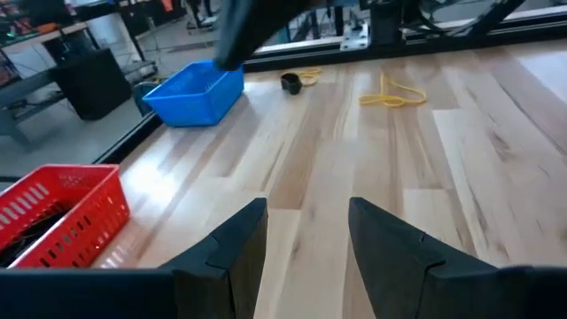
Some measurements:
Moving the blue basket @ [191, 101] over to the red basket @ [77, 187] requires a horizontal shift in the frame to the left.
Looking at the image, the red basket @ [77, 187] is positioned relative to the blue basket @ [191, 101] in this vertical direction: down.
